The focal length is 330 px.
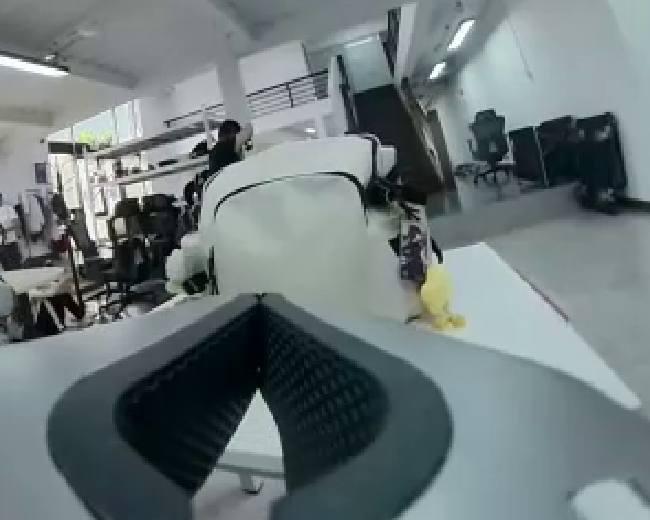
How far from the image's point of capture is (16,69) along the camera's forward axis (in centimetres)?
216.6

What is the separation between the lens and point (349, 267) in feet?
1.47

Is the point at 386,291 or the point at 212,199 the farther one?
the point at 212,199

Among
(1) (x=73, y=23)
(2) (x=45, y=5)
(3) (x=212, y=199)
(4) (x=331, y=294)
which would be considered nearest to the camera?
(4) (x=331, y=294)

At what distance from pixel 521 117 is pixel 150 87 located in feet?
16.52

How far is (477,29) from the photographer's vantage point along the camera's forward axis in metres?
3.95

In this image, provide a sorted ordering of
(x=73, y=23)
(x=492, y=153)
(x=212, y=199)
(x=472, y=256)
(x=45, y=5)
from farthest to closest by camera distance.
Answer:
(x=492, y=153), (x=73, y=23), (x=45, y=5), (x=472, y=256), (x=212, y=199)

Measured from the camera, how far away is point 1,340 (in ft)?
7.76

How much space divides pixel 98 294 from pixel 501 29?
6.02 meters

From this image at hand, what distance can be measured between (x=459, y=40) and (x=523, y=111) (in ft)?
4.46

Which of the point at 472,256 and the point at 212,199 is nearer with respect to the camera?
the point at 212,199

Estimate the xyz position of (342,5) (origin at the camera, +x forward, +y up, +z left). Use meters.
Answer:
(2.818, 2.630, -0.289)

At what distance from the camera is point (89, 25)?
175.8 cm

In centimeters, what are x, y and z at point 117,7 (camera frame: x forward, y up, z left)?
(190.9, 206.4, 178.8)

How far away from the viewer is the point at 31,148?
3.61m

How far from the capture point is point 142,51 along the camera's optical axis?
9.213ft

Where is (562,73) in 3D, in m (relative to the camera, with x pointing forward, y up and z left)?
(2.791, 1.675, -2.587)

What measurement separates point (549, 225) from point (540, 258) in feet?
2.71

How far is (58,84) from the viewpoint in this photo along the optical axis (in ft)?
9.25

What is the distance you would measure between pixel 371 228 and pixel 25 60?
3132mm

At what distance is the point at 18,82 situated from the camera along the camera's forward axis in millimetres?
2425

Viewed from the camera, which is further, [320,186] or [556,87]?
[556,87]

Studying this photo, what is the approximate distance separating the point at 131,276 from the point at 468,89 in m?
5.74
